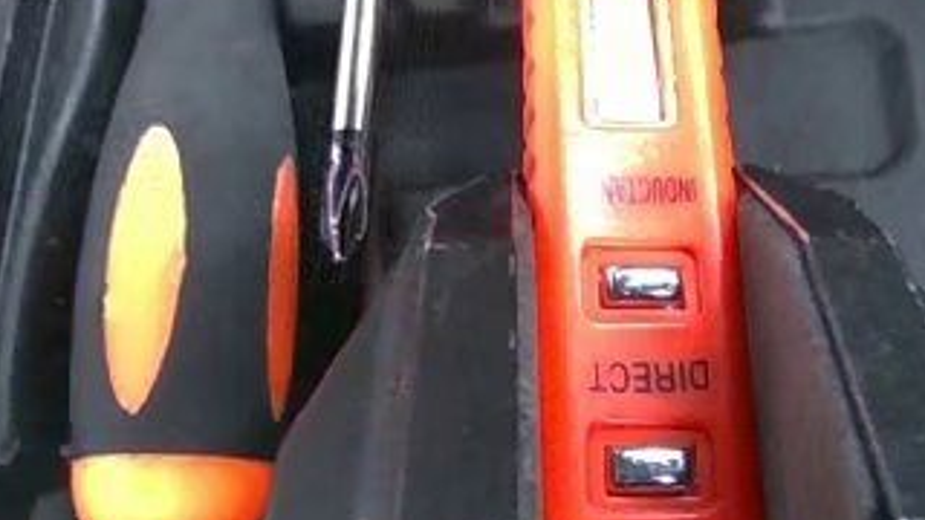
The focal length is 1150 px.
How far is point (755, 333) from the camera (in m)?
0.085
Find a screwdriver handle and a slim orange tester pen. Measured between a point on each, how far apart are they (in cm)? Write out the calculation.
Screwdriver handle: at (189, 290), depth ≈ 12.2 cm
Slim orange tester pen: at (634, 148), depth ≈ 9.3 cm
Gap across the image ≈ 4.7 cm
Depth gap = 12.2 - 9.3 = 2.9 cm
Distance = √(gap across the image² + depth gap²) = √(4.7² + 2.9²) = 5.5 cm
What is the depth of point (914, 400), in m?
0.066
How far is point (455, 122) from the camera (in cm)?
14.1
